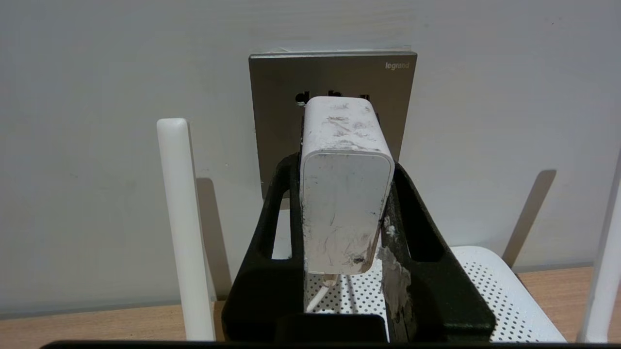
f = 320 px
The square grey metallic wall socket seen at [272, 116] has a depth from the camera of 7 inches.
The spot at pixel [488, 171] is at a depth of 10 inches.
The distance from the camera to the spot at pixel [509, 275] is 9 inches.
Of the spot at pixel [52, 287] and the spot at pixel [87, 139], the lower depth value goes to the spot at pixel [87, 139].
